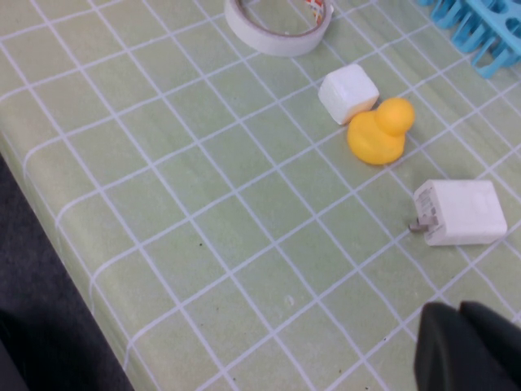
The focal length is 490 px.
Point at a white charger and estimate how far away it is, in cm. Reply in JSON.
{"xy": [459, 213], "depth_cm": 37.0}
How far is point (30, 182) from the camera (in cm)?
34.9
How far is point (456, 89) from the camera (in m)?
0.474
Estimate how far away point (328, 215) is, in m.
0.379
